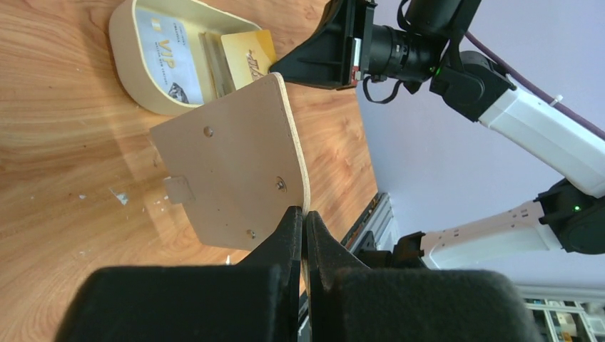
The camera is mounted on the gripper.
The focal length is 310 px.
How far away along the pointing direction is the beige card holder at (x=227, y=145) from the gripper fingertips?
around 4 centimetres
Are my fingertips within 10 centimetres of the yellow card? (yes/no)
no
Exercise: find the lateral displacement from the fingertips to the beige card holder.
4 centimetres to the left
